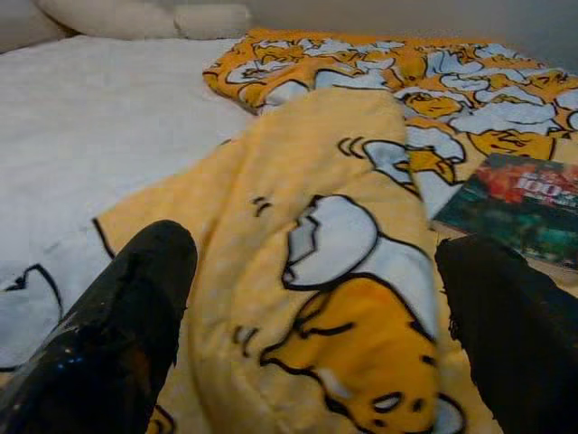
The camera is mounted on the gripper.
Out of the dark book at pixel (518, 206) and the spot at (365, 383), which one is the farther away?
dark book at pixel (518, 206)
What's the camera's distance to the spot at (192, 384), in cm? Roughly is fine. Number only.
34
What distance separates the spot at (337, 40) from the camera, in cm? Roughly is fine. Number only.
119
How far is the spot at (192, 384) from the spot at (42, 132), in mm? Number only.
546
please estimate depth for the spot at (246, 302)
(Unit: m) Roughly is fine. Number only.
0.34
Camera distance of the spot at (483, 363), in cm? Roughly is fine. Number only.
8
